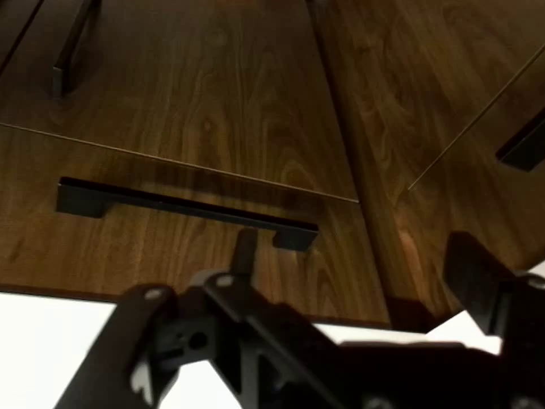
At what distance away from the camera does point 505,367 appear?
0.078 meters

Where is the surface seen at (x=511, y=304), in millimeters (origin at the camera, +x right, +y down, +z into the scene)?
(62, 26, 108)

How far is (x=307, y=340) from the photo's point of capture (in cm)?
8.8

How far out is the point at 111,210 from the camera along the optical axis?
37.5 cm

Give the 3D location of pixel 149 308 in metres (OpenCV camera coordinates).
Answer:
(-0.031, 0.026, 0.105)

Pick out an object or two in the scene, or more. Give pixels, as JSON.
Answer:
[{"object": "long black bar handle", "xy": [187, 211]}]

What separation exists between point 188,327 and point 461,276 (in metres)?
0.100

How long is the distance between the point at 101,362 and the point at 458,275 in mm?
125

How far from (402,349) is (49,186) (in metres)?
0.359

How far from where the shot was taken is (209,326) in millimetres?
113

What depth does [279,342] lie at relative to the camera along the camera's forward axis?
87 millimetres

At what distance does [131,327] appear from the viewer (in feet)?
0.321

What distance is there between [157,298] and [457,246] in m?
0.111

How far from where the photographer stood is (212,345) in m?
0.117

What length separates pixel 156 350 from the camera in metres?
0.095
